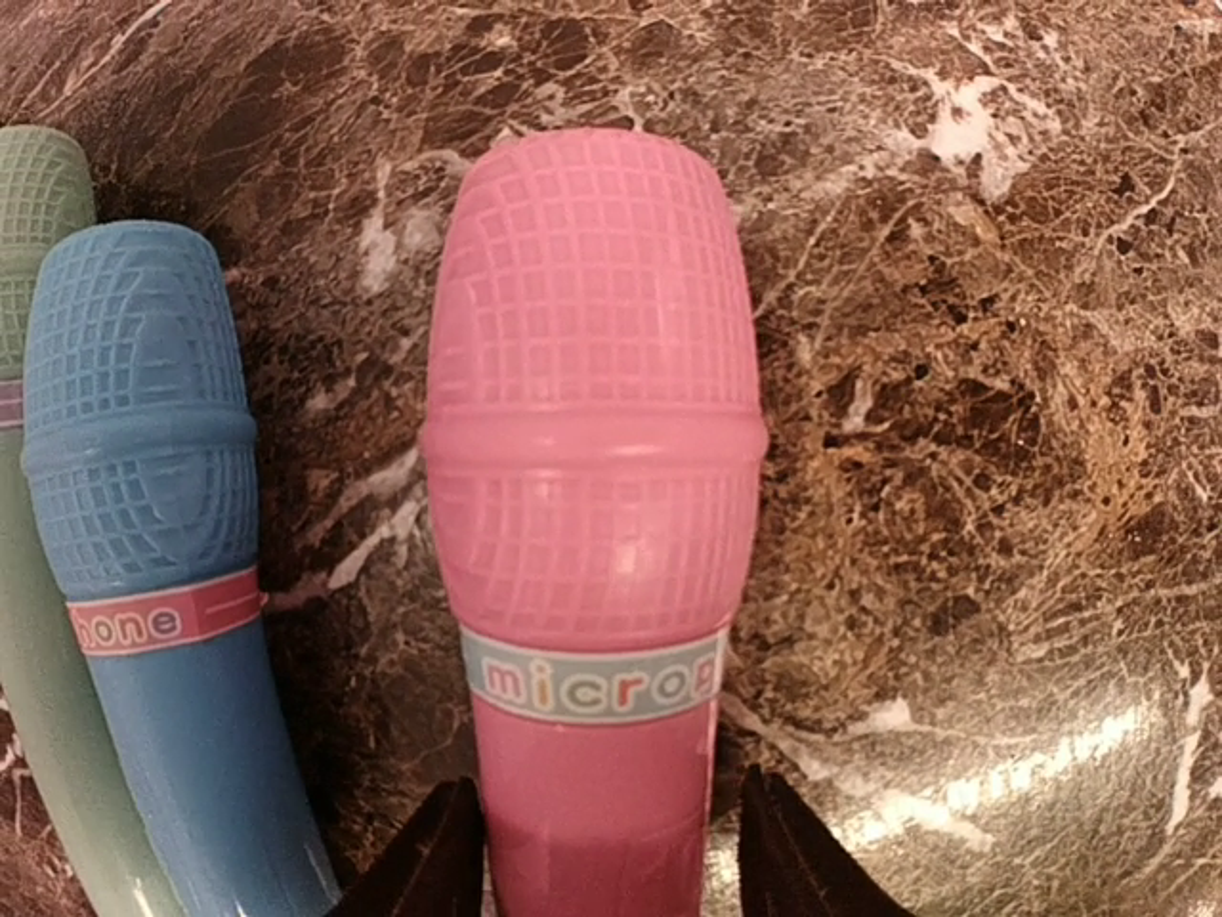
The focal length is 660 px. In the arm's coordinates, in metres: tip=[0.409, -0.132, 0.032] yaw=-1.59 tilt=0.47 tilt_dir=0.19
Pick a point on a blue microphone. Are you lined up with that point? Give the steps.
Blue microphone: at (138, 459)
Spot straight below the gripper: (610, 808)
Gap right in the image ≈ -0.069 m
Gap up in the image ≈ 0.055 m
Image right, in the arm's axes = (cos(yaw), sin(yaw)) = (cos(-1.59), sin(-1.59)) = (-0.019, -1.000)
Image up, in the arm's axes = (-sin(yaw), cos(yaw)) = (1.000, -0.019)
Move = gap right × image right + gap up × image up = -0.069 × (-0.019, -1.000) + 0.055 × (1.000, -0.019) = (0.056, 0.068) m
New position = tip + move = (0.409, -0.132) + (0.056, 0.068) = (0.465, -0.064) m
Distance to move = √(0.056² + 0.068²) = 0.088 m
Lined up (within 0.02 m)? 0.088 ≥ 0.02, so no
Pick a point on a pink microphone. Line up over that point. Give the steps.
Pink microphone: at (596, 440)
Spot straight below the gripper: (610, 808)
Gap right in the image ≈ 0.002 m
Gap up in the image ≈ 0.055 m
Image right, in the arm's axes = (cos(yaw), sin(yaw)) = (cos(-1.59), sin(-1.59)) = (-0.019, -1.000)
Image up, in the arm's axes = (-sin(yaw), cos(yaw)) = (1.000, -0.019)
Move = gap right × image right + gap up × image up = 0.002 × (-0.019, -1.000) + 0.055 × (1.000, -0.019) = (0.055, -0.003) m
New position = tip + move = (0.409, -0.132) + (0.055, -0.003) = (0.464, -0.135) m
Distance to move = √(0.055² + (-0.003)²) = 0.055 m
Lined up to begin with (within 0.02 m)? 0.055 ≥ 0.02, so no
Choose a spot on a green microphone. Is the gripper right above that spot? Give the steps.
Green microphone: at (146, 893)
Spot straight below the gripper: (610, 808)
Gap right in the image ≈ -0.096 m
Gap up in the image ≈ -0.034 m
Image right, in the arm's axes = (cos(yaw), sin(yaw)) = (cos(-1.59), sin(-1.59)) = (-0.019, -1.000)
Image up, in the arm's axes = (-sin(yaw), cos(yaw)) = (1.000, -0.019)
Move = gap right × image right + gap up × image up = -0.096 × (-0.019, -1.000) + (-0.034) × (1.000, -0.019) = (-0.032, 0.097) m
New position = tip + move = (0.409, -0.132) + (-0.032, 0.097) = (0.377, -0.035) m
Distance to move = √((-0.032)² + 0.097²) = 0.102 m
Lined up (within 0.02 m)? 0.102 ≥ 0.02, so no
